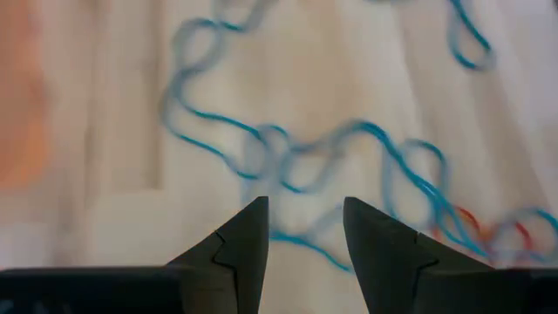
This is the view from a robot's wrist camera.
From where this photo was taken, how far away is the spot at pixel column 231, row 44, in centimetres?
=> 20.5 cm.
From where this photo was taken, how far away is the spot at pixel column 30, row 244, in centimetres?
=> 16.6 cm.
From where this photo was taken, how far away is the spot at pixel column 329, row 239, in centimetres?
=> 17.6 cm.
From where this photo was taken, how far away is the spot at pixel column 74, row 235, in centimetres?
=> 16.8 cm.
From where this photo was taken, how far away is the spot at pixel column 323, row 57, in centimetres?
=> 20.7 cm.
From where this photo was taken, how far away is the spot at pixel column 181, row 173, in centimetres?
=> 18.1 cm.
